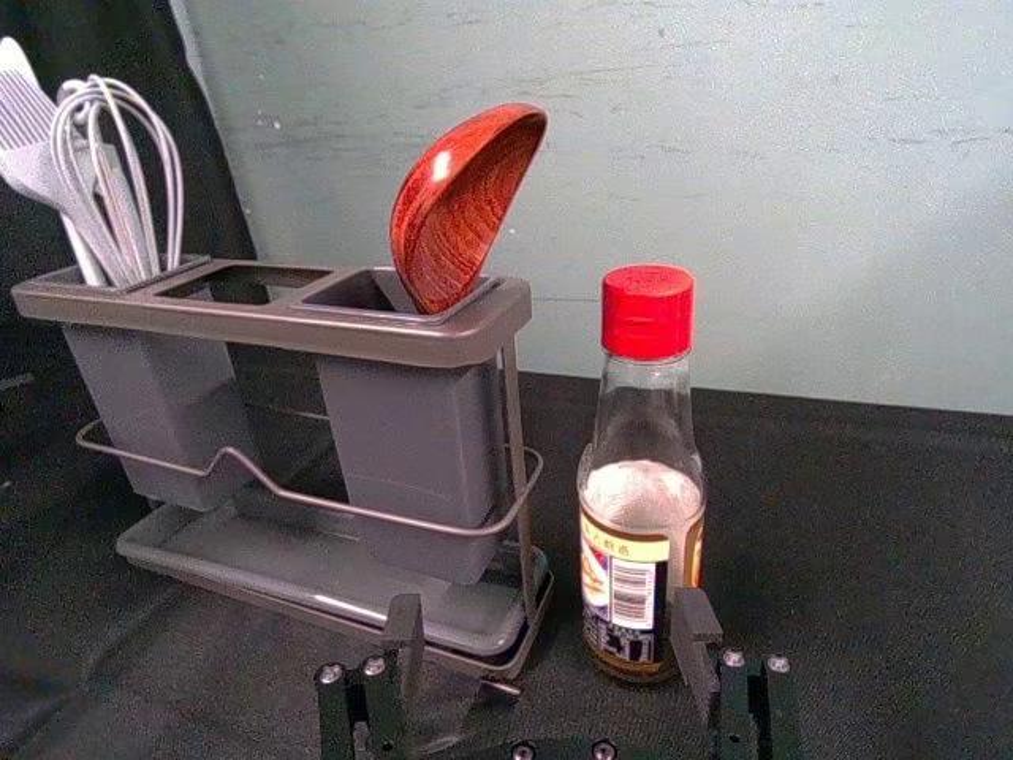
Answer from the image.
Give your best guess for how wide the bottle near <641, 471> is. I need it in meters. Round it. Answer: ~0.04 meters
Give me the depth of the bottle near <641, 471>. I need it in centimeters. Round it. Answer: ~21 centimeters
